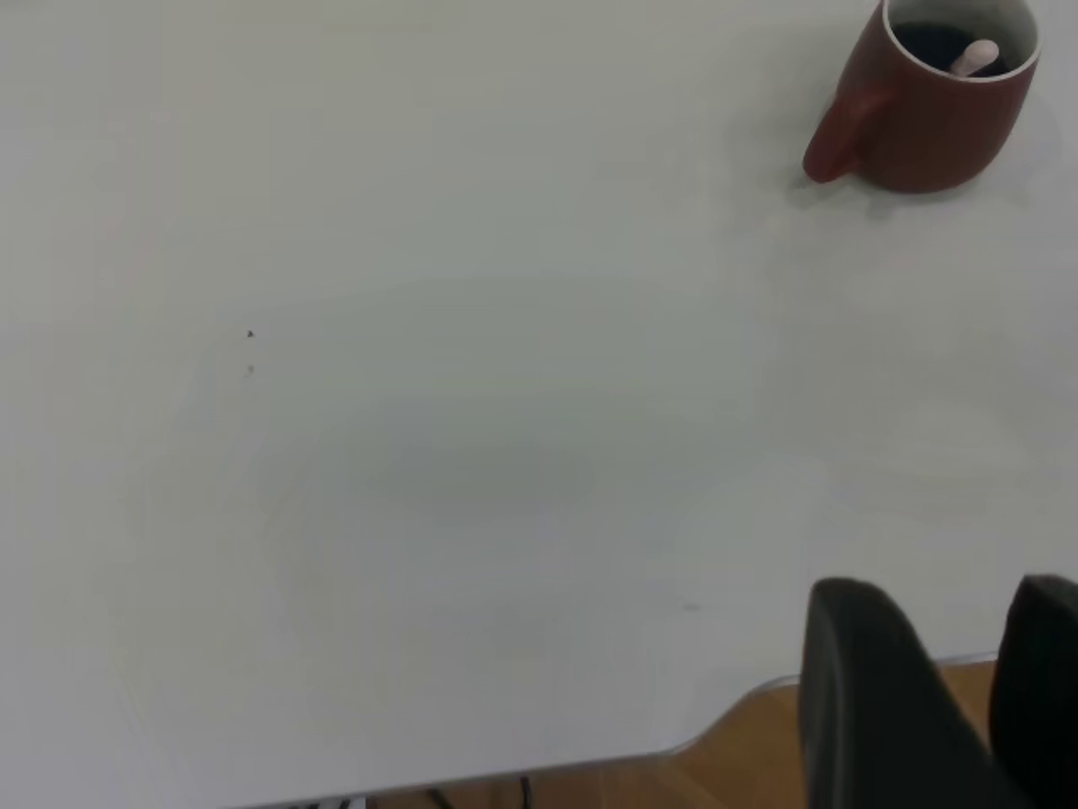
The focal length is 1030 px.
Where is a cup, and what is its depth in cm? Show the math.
Position in the image: (927, 127)
Edges: (850, 59), (1009, 133)
Size in the image = √((1009 - 850)² + (133 - 59)²) = 175 px
Actual size ≈ 8.7 cm
Depth = focal length × actual size / size in the image = 1030 × 8.7 / 175 = 51.2 cm
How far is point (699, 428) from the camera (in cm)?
50.6
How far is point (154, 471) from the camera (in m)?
0.499
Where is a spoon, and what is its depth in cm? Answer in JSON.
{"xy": [976, 58], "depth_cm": 51.9}
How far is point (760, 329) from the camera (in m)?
0.531
